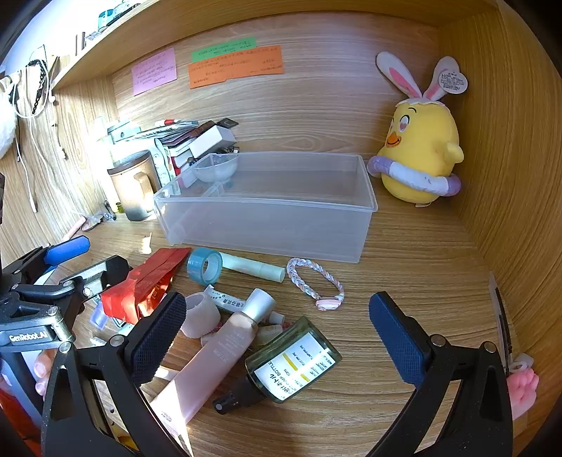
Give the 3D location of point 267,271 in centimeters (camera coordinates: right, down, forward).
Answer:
(-0.9, 3.8, 21.7)

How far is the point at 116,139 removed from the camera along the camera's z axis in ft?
1.258

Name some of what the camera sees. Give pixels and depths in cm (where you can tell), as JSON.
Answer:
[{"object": "yellow plush chick", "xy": [422, 148], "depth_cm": 23.5}, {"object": "clear plastic bin", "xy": [267, 225]}, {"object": "red foil pouch", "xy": [144, 285], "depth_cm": 18.0}, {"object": "pale green tube", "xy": [256, 269], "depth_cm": 22.2}, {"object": "green glass spray bottle", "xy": [292, 362]}, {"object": "pink tube", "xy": [214, 359], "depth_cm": 13.8}]

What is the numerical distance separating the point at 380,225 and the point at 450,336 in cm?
18.1

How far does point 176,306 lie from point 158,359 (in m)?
0.029

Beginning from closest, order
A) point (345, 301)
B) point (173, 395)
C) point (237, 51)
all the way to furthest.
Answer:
1. point (173, 395)
2. point (345, 301)
3. point (237, 51)

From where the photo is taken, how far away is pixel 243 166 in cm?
35.5

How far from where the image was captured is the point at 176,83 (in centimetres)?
37.2

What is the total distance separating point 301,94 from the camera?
1.177 ft

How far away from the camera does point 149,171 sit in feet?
1.077

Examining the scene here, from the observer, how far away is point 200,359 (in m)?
0.137

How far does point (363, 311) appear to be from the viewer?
18.2 cm

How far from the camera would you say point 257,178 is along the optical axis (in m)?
0.363

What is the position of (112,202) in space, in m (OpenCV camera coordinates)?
(-0.369, -0.071, 0.385)

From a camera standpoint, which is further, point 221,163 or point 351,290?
point 221,163

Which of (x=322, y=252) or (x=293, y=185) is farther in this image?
(x=293, y=185)

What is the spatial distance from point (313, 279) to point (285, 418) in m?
0.141

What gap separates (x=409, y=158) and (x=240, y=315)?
28.8 centimetres
